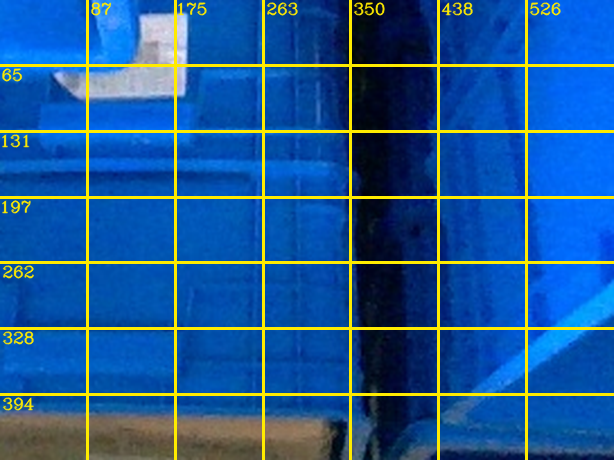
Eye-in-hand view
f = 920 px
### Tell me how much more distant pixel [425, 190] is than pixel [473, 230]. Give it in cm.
13.0 cm

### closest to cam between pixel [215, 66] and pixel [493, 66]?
pixel [493, 66]

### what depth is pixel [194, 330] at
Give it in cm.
55.0 cm

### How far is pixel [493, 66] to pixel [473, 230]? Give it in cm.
9.0 cm

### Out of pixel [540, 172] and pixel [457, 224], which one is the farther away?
pixel [457, 224]

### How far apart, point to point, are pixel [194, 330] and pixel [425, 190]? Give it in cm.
19.0 cm

